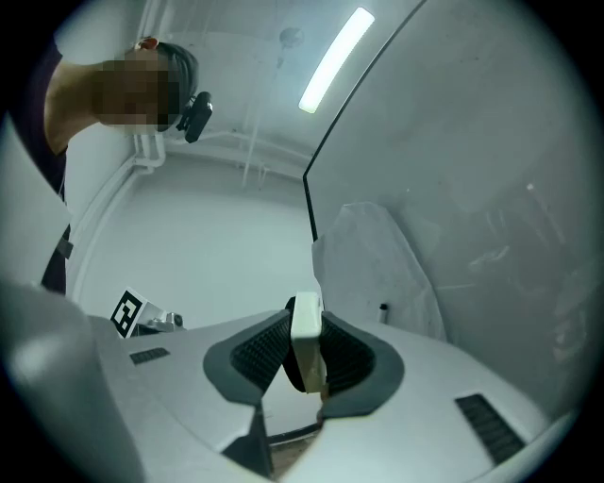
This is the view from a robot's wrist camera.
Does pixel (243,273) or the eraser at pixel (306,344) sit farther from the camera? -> pixel (243,273)
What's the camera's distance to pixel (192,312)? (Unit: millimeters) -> 995 mm
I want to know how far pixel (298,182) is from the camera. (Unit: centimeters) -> 258.0 cm
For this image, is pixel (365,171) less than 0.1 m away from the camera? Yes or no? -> no
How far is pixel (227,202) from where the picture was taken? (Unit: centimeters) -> 171.8 cm
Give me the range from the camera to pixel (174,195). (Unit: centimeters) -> 139.4 cm
